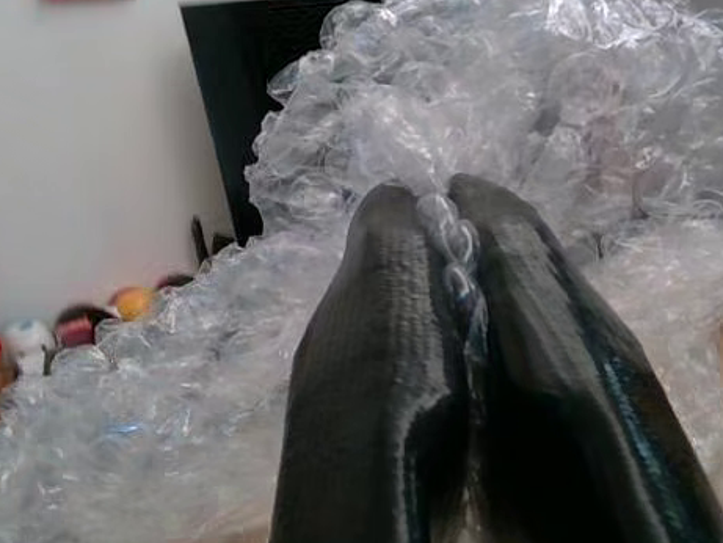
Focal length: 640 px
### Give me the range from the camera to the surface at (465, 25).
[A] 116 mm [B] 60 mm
[A]

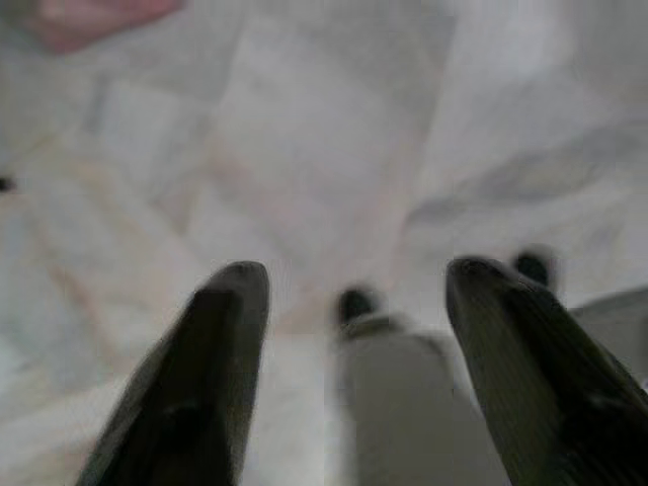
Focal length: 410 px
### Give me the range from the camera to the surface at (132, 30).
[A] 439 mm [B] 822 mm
[B]

